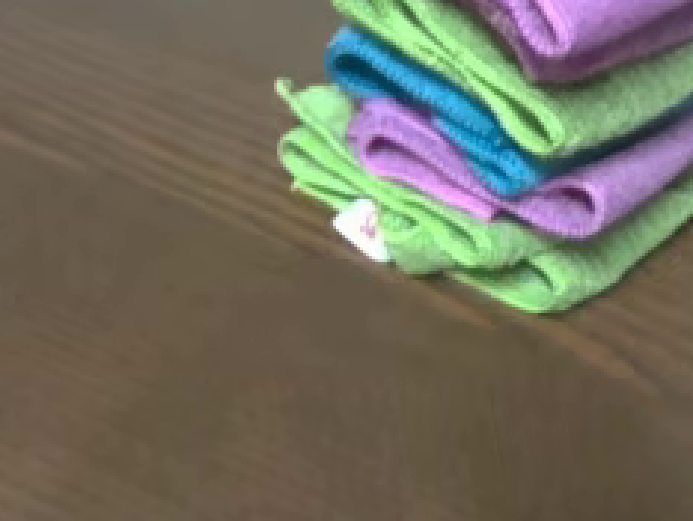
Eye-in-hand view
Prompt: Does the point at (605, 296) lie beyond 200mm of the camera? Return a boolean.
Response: true

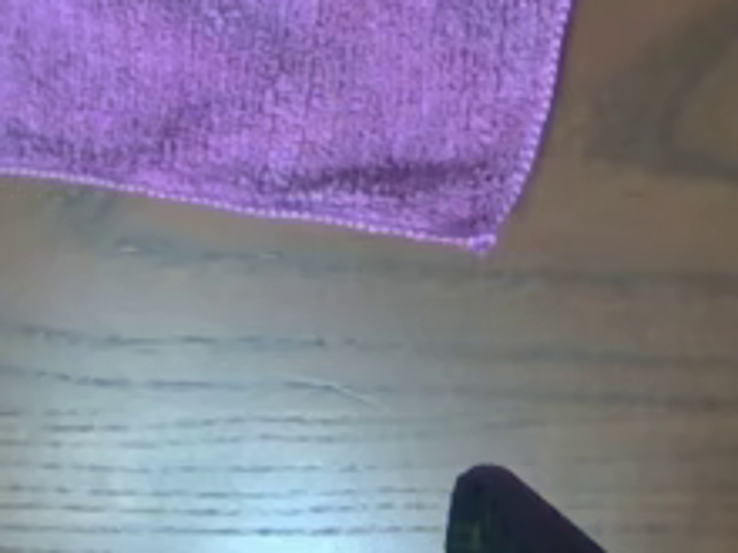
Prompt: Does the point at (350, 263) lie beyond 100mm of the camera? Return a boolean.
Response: true

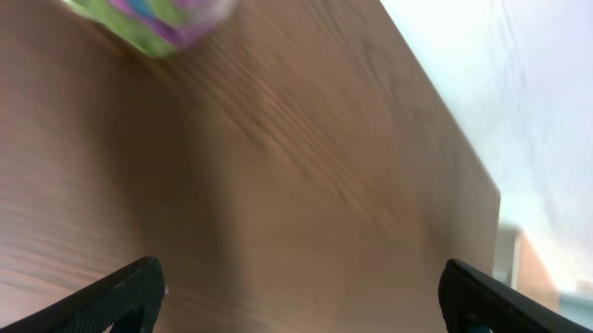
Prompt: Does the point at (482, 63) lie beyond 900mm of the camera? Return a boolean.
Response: false

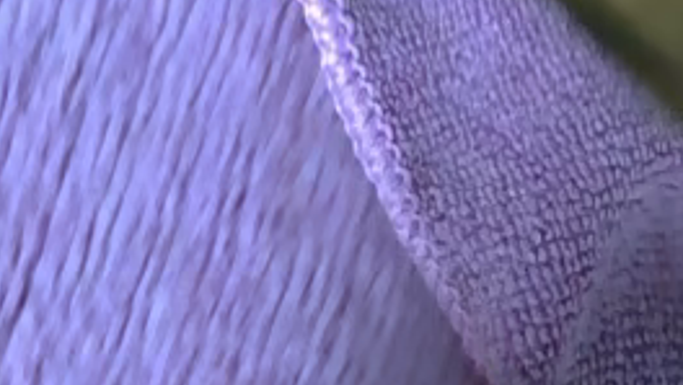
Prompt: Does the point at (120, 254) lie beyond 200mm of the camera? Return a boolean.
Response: false

